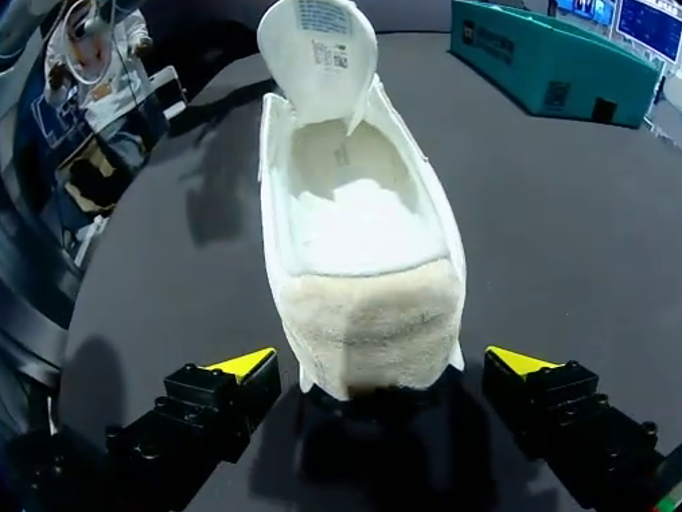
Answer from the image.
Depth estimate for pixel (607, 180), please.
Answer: approx. 8.2 inches
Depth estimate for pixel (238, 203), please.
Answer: approx. 10.4 inches
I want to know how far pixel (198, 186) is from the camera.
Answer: approx. 11.8 inches
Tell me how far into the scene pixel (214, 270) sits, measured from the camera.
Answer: approx. 8.7 inches
